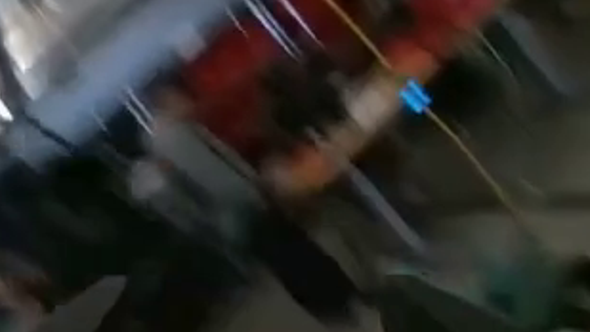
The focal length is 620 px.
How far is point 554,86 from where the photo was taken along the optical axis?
3423mm

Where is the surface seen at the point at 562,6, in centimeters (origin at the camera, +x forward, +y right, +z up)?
(372.3, 145.5, 87.8)

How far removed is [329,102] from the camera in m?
2.769

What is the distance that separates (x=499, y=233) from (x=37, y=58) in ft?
8.773

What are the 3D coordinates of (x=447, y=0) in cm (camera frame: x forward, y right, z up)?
(273.8, 62.1, 68.7)

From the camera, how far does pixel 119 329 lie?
0.086m

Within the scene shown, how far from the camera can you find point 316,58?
3.996 m

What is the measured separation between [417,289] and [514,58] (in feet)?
11.926

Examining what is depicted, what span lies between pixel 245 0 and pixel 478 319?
12.961 ft

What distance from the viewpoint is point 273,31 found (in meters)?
3.932

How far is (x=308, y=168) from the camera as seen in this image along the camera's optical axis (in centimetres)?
262.8

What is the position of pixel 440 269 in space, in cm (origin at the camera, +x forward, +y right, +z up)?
(289.1, 63.8, -47.4)

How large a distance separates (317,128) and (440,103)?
1315 millimetres

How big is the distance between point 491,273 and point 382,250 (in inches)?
110.74

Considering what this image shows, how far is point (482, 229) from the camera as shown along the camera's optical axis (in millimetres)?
2940

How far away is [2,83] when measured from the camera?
133.56 inches

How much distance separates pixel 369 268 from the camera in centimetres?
335.3
